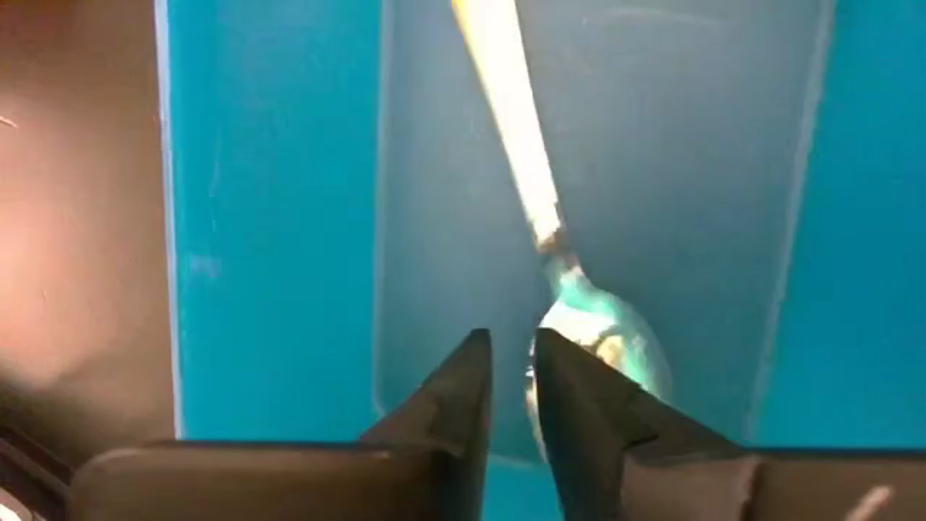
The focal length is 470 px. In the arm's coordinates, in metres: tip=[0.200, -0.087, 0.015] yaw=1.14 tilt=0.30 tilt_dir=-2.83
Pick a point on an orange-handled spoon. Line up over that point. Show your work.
Orange-handled spoon: pixel (543, 217)
Where the gripper would land: (523, 313)
Offset right in the image ~ 0.005 m
Offset up in the image ~ 0.029 m
Image right, in the arm's axes = (cos(yaw), sin(yaw)) = (cos(1.14), sin(1.14)) = (0.418, 0.909)
Image up, in the arm's axes = (-sin(yaw), cos(yaw)) = (-0.909, 0.418)
Move = offset right * image right + offset up * image up = 0.005 * (0.418, 0.909) + 0.029 * (-0.909, 0.418) = (-0.024, 0.017) m
Goal = tip + move = (0.200, -0.087) + (-0.024, 0.017) = (0.176, -0.070) m
Length of the move = sqrt((-0.024)**2 + 0.017**2) = 0.029 m
Lined up to begin with (within 0.02 m)? 0.029 >= 0.02, so no
